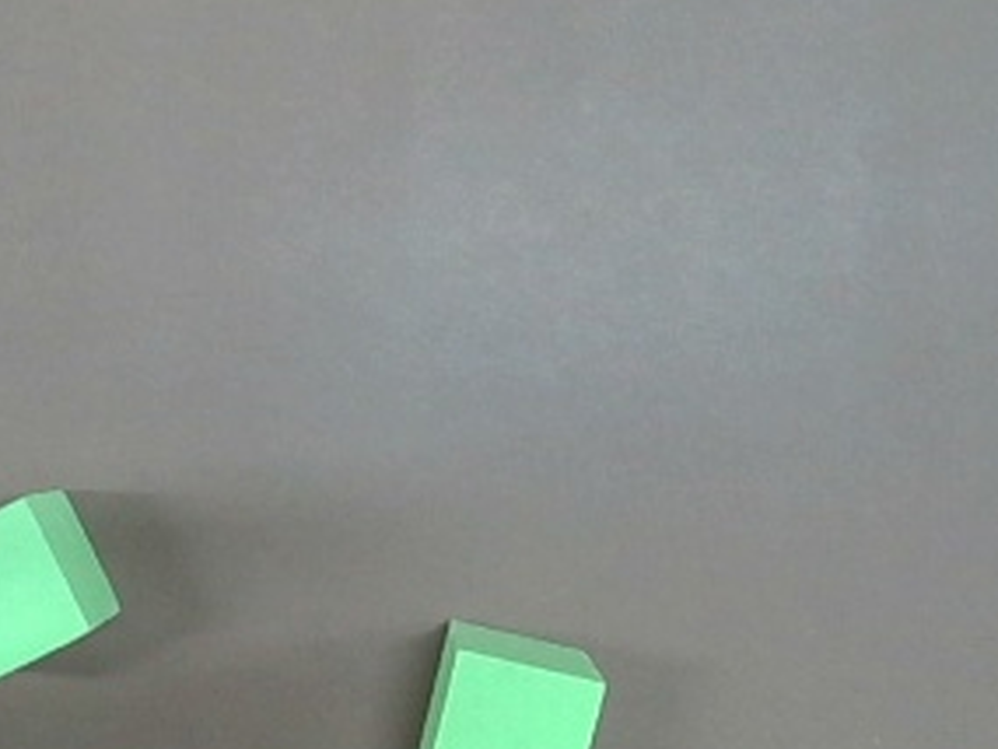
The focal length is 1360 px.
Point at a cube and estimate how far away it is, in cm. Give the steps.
Location: (509, 733)
Endpoints: (433, 705), (590, 743)
Size in the image = √((590 - 433)² + (743 - 705)²) = 162 px
Physical size ≈ 6.3 cm
Distance = focal length · physical size / size in the image = 1360 · 6.3 / 162 = 52.9 cm
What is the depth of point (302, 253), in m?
0.58
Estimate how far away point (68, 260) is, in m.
0.58
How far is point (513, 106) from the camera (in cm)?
57.5
